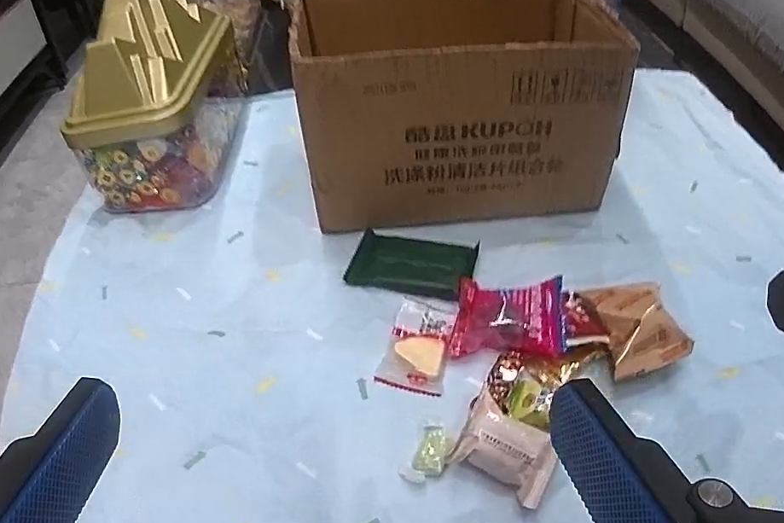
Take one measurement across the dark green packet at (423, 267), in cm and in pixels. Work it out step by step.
True size ≈ 8.7 cm
Opposite edges: (353, 256), (472, 275)
Size in the image = sqrt((472 - 353)^2 + (275 - 256)^2) = 121 px
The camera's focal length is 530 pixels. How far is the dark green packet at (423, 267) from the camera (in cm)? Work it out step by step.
Depth = focal length * true size / size in the image = 530 * 8.7 / 121 = 38.1 cm
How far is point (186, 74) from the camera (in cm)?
42.0
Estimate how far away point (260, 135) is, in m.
0.52
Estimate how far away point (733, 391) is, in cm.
26.4
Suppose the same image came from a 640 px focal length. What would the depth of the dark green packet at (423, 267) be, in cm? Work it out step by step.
Depth = focal length * true size / size in the image = 640 * 8.7 / 121 = 46.0 cm
